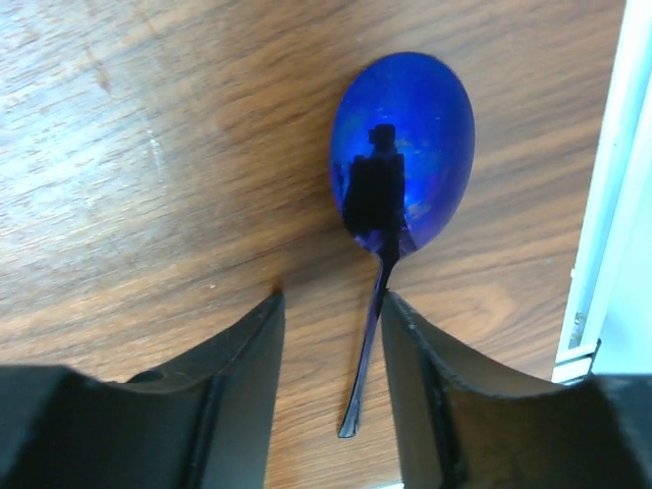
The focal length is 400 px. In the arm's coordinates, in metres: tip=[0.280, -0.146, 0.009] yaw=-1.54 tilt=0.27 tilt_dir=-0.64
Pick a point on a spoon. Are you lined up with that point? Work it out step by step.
Spoon: pixel (403, 129)
Where the gripper would land: (328, 289)
Gap right in the image: about 0.018 m
Gap up in the image: about 0.067 m
Image right, in the arm's axes = (cos(yaw), sin(yaw)) = (cos(-1.54), sin(-1.54)) = (0.031, -1.000)
Image up, in the arm's axes = (-sin(yaw), cos(yaw)) = (1.000, 0.031)
Move = gap right * image right + gap up * image up = 0.018 * (0.031, -1.000) + 0.067 * (1.000, 0.031) = (0.068, -0.016) m
Target = tip + move = (0.280, -0.146) + (0.068, -0.016) = (0.348, -0.162) m
Distance to move = sqrt(0.068^2 + (-0.016)^2) = 0.070 m
Lined up (within 0.02 m)? 0.070 >= 0.02, so no
